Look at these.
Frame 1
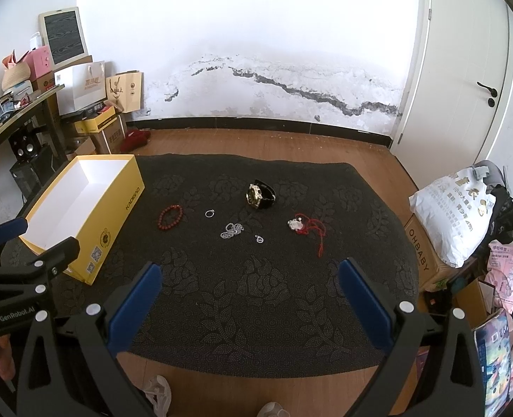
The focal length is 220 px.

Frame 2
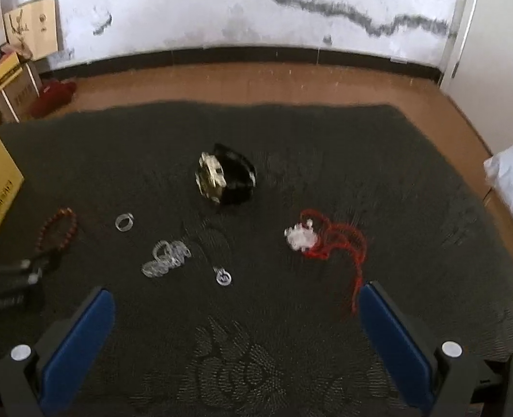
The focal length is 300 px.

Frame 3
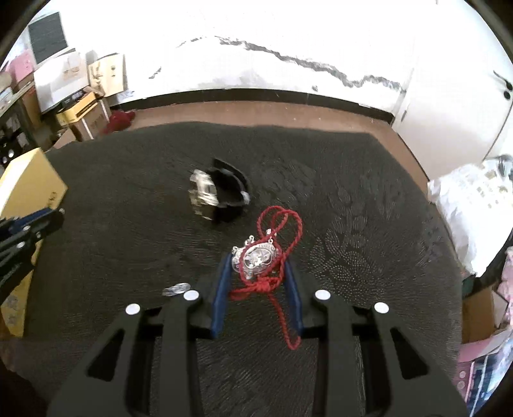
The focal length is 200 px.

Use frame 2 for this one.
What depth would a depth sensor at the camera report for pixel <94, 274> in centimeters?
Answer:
27.1 cm
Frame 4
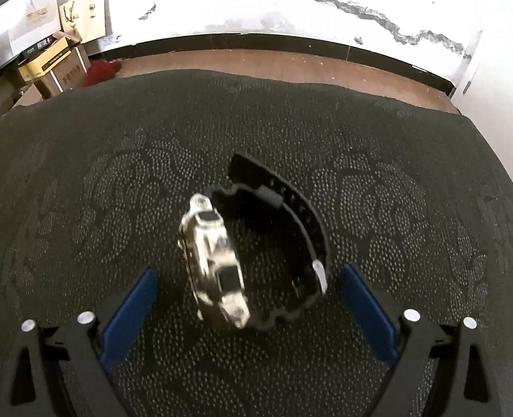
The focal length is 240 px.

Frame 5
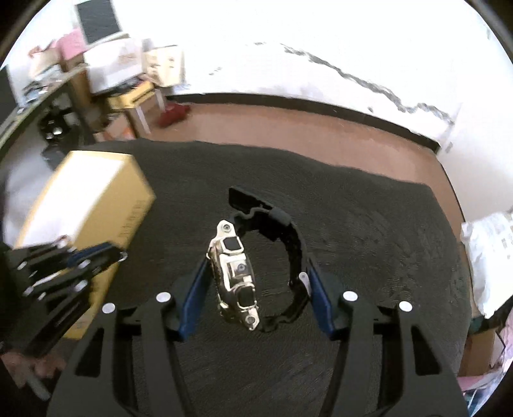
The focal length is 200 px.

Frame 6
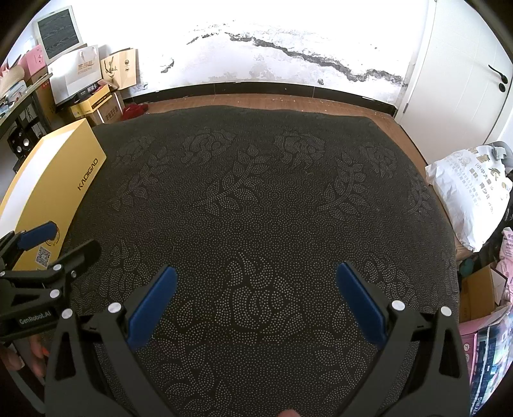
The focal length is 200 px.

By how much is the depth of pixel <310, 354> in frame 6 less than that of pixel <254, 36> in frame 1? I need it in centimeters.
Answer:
103.3 cm
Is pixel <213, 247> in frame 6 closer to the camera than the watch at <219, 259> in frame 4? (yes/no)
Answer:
no
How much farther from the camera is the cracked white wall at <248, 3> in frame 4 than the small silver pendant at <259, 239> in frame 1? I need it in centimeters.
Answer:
42.5 cm
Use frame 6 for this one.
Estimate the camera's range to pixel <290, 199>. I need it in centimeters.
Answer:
25.9 cm
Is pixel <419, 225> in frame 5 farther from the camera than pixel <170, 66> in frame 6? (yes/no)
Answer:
no
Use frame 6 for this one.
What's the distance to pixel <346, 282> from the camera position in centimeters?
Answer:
9.4 cm
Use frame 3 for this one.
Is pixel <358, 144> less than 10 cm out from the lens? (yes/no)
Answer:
no
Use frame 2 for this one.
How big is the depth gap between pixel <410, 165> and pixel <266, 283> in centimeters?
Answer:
10.9 cm
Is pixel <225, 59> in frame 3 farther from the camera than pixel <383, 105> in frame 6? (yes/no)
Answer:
no
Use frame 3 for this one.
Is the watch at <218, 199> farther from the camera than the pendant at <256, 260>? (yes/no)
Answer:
yes
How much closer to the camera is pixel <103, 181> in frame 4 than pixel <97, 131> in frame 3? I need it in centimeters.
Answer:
87.0 cm
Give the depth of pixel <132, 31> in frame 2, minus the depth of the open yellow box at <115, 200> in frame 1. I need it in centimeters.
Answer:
88.4 cm
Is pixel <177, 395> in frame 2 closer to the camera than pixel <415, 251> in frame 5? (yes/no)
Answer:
yes
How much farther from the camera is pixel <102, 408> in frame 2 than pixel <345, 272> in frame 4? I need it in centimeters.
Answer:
8.7 cm
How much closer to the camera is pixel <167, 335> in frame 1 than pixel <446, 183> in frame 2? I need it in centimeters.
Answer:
7.1 cm
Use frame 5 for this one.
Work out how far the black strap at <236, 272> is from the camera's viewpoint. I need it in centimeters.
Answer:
8.7 cm
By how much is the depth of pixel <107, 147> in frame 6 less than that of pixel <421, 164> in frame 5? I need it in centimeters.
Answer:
72.9 cm
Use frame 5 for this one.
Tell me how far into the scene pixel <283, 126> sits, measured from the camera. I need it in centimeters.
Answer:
123.2 cm
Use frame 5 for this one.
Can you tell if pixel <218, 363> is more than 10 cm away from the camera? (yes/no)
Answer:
yes
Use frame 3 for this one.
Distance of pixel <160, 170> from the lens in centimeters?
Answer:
26.1 cm
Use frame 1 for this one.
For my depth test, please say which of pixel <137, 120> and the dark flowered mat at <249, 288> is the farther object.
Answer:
pixel <137, 120>
